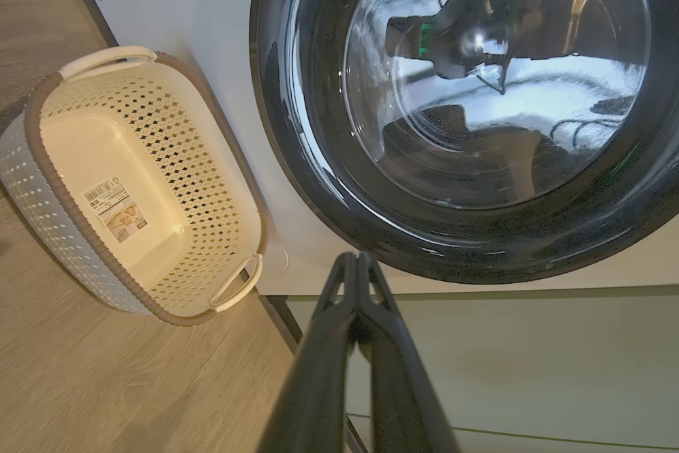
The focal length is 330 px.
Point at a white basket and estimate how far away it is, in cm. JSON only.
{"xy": [118, 140], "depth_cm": 46.9}
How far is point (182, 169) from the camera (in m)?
0.509
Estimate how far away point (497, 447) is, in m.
0.721
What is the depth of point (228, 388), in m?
0.603
